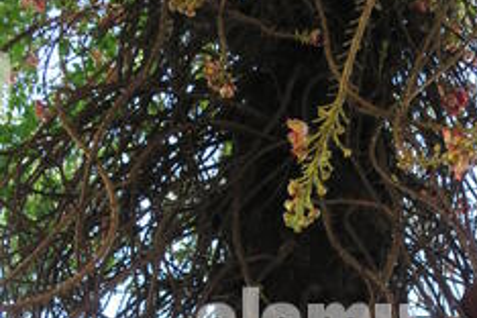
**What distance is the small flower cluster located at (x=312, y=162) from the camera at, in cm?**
Roughly 277.4 cm

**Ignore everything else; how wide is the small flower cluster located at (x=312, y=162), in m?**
Roughly 0.076 m

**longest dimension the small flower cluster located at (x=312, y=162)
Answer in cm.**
Roughly 27.2 cm

